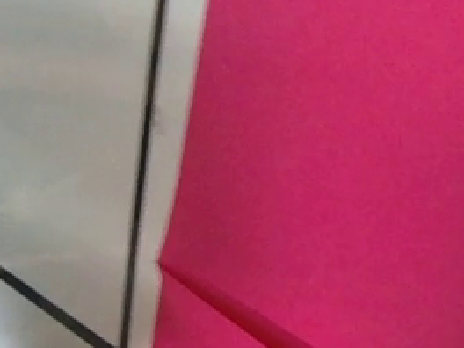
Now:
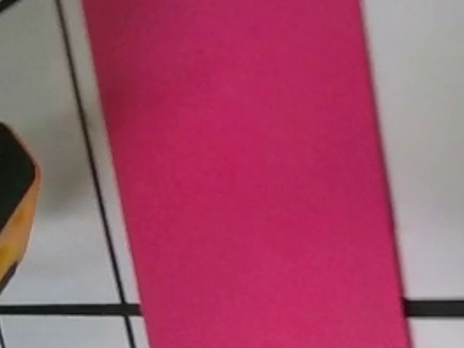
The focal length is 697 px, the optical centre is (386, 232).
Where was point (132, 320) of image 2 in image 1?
out of view
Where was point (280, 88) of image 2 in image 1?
out of view
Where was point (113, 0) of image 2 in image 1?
out of view
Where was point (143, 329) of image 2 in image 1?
out of view
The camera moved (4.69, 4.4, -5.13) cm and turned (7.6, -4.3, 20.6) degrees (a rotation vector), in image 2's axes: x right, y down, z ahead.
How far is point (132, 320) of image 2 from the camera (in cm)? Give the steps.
Same point in image 1: out of view, so can't triangulate
Estimated depth ≈ 20.6 cm
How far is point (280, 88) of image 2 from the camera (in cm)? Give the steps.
Same point in image 1: out of view, so can't triangulate
Estimated depth ≈ 14.8 cm
